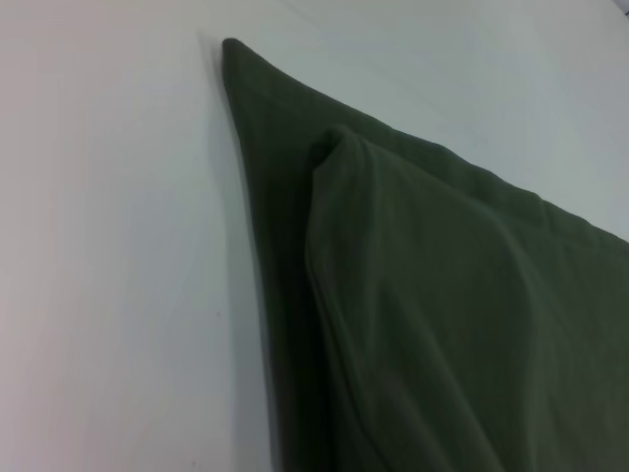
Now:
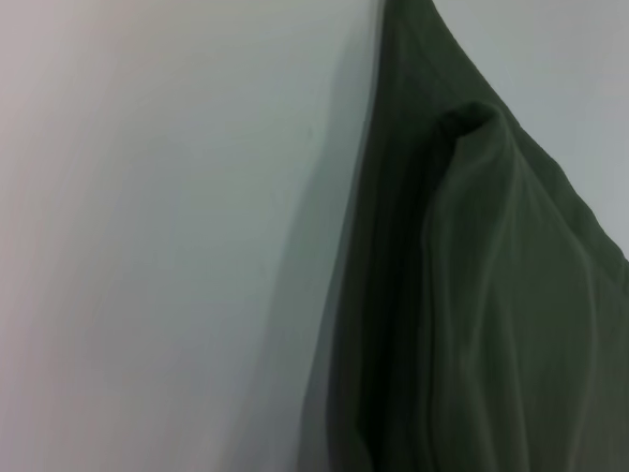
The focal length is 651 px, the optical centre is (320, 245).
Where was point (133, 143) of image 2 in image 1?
[29, 400]
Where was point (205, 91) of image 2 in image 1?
[93, 320]
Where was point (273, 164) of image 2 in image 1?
[183, 358]
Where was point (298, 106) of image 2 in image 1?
[195, 293]
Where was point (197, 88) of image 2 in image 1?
[85, 320]
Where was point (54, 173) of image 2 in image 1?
out of view
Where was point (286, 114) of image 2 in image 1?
[185, 305]
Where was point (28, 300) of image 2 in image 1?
out of view
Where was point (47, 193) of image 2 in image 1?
out of view
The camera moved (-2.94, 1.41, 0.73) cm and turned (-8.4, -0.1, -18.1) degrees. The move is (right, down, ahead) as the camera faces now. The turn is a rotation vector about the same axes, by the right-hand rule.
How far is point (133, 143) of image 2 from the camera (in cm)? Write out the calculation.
Same point in image 1: (29, 400)
Lens distortion: small
Without the rotation = (29, 400) rotated by (8.4, 0.1, 18.1) degrees = (16, 208)
Shift in x = 16 - 133 = -117 px
Pixels from centre = 16 - 320 = -304 px
Depth = (focal length * move right - pixels from centre * move ahead) / shift = (651 * (-2.94) - (-304) * 0.73) / (-117) = (-1913.94 - (-221.92)) / (-117) = -1692.02 / (-117) = 14.5 cm
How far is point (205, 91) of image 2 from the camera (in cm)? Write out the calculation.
Same point in image 1: (93, 320)
Lens distortion: small
Without the rotation = (93, 320) rotated by (8.4, 0.1, 18.1) degrees = (97, 152)
Shift in x = 97 - 205 = -108 px
Pixels from centre = 97 - 320 = -223 px
Depth = (focal length * move right - pixels from centre * move ahead) / shift = (651 * (-2.94) - (-223) * 0.73) / (-108) = (-1913.94 - (-162.79)) / (-108) = -1751.15 / (-108) = 16.2 cm
